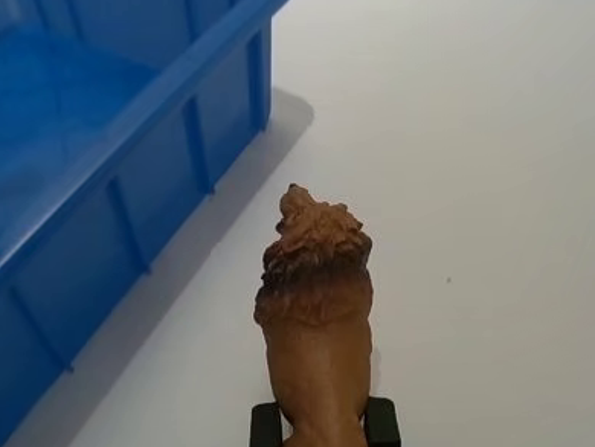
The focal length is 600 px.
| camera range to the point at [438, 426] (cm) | 19.8 |
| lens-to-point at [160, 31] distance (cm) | 29.2 |
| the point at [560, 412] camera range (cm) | 20.1 |
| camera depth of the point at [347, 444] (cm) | 15.1 |
